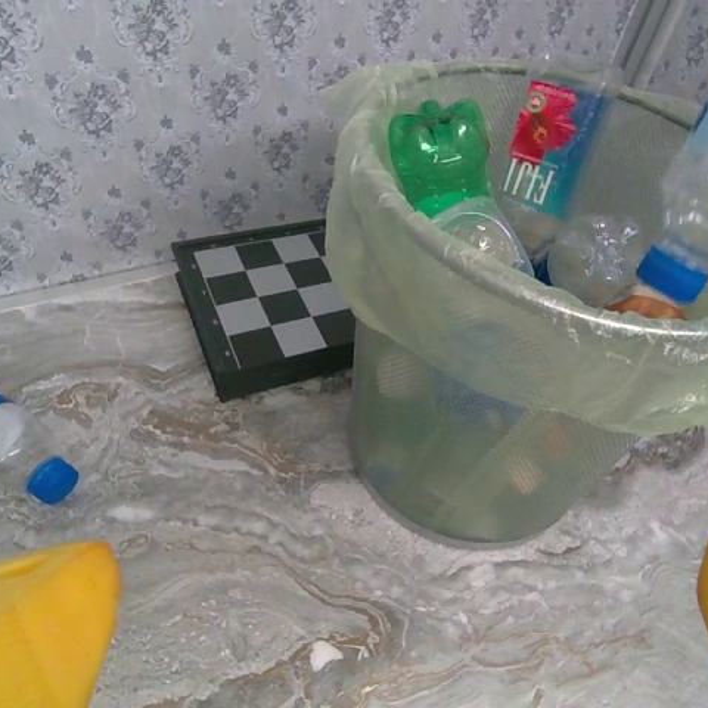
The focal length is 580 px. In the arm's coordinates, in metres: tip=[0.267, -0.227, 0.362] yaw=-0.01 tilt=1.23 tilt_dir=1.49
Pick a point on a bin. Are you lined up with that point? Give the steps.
Bin: pixel (583, 370)
Spot straight below the gripper: below the picture
Offset right in the picture: about 0.097 m
Offset up in the picture: about 0.136 m
Picture right, in the arm's axes = (cos(yaw), sin(yaw)) = (cos(-0.01), sin(-0.01)) = (1.000, -0.010)
Picture up, in the arm's axes = (-sin(yaw), cos(yaw)) = (0.010, 1.000)
Move = offset right * picture right + offset up * picture up = 0.097 * (1.000, -0.010) + 0.136 * (0.010, 1.000) = (0.098, 0.135) m
Target = tip + move = (0.267, -0.227) + (0.098, 0.135) = (0.365, -0.092) m
Length of the move = sqrt(0.098^2 + 0.135^2) = 0.167 m
Lined up (within 0.02 m)? 0.167 >= 0.02, so no
